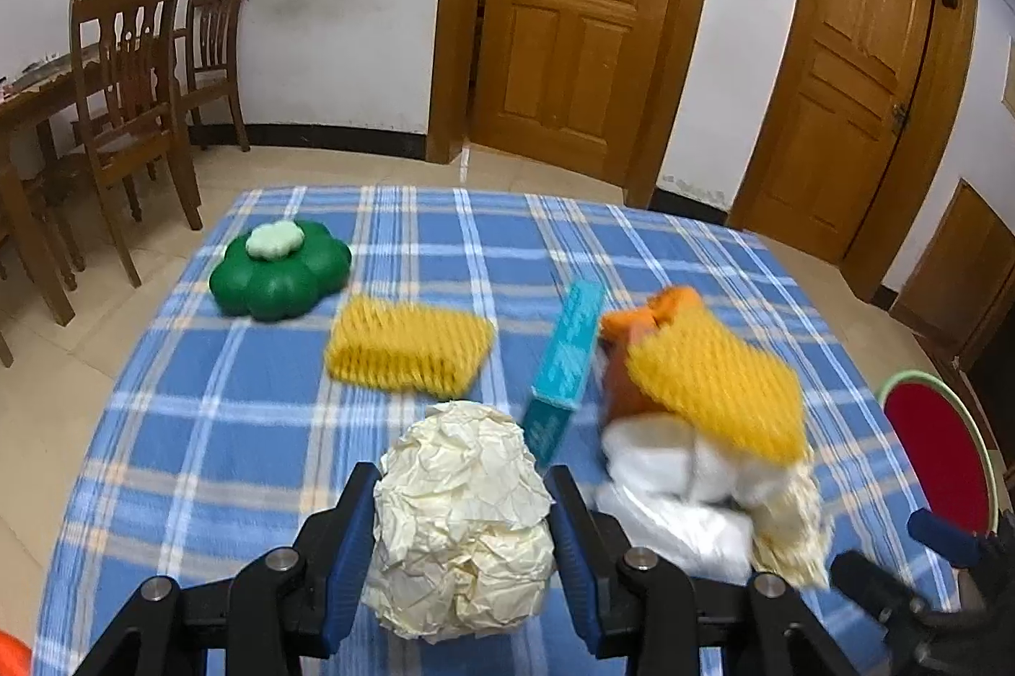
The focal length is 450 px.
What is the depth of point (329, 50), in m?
1.525
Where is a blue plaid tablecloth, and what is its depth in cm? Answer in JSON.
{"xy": [195, 455], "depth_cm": 18.9}
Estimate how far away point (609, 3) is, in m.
1.315
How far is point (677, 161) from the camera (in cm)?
151.5
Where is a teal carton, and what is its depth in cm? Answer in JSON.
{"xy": [564, 353], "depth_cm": 18.9}
